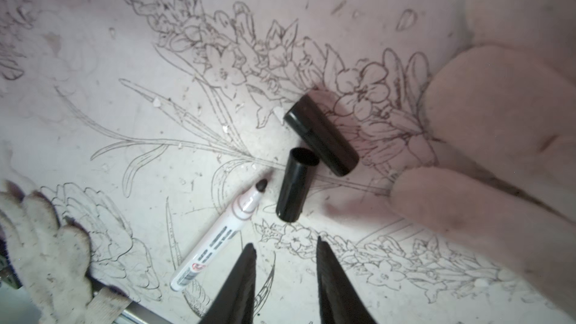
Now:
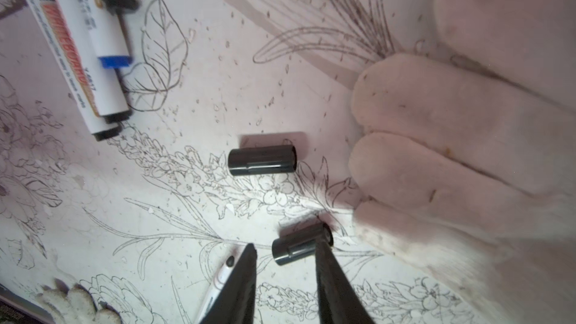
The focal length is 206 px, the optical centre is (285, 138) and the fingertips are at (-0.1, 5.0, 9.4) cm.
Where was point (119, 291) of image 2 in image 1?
[93, 207]
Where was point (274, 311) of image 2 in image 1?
[294, 257]
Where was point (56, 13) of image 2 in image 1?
out of view
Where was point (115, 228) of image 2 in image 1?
[99, 122]
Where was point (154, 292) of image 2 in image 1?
[139, 214]
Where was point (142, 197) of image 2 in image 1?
[147, 80]
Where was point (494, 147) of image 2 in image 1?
out of view
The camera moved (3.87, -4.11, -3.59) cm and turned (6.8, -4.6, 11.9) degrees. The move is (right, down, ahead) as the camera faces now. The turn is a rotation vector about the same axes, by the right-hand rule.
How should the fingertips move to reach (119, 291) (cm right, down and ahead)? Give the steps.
Match in image 1: (93, 207)
Lens distortion: small, but non-square pixels can throw off triangulation
Estimated depth ~ 20.4 cm
Right of the camera ~ -16.4 cm
Down from the camera ~ 14.3 cm
Offset = (right, down, depth) - fingertips = (-16.4, 14.3, 20.4) - (-0.1, 5.0, 9.4) = (-16.3, 9.3, 11.0) cm
Is that point where the fingertips would close? no
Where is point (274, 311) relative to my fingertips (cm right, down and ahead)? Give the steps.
Match in image 1: (294, 257)
Lens distortion: small
Corrected for the turn = (294, 257) rotated by (-6.8, 4.6, -11.9) degrees = (341, 287)
Disparity in x = 341 - 274 = 67 px
Pixels from centre = 341 - 285 = 56 px
Depth = (focal length * move right - pixels from centre * move ahead) / disparity = (206 * 3.87 - 56 * (-3.59)) / 67 = (797.22 - (-201.04)) / 67 = 998.26 / 67 = 14.9 cm
Right of the camera ~ -0.8 cm
Down from the camera ~ 11.8 cm
Offset = (right, down, depth) - fingertips = (-0.8, 11.8, 14.9) - (-0.1, 5.0, 9.4) = (-0.7, 6.8, 5.5) cm
Is that point where the fingertips would close? no
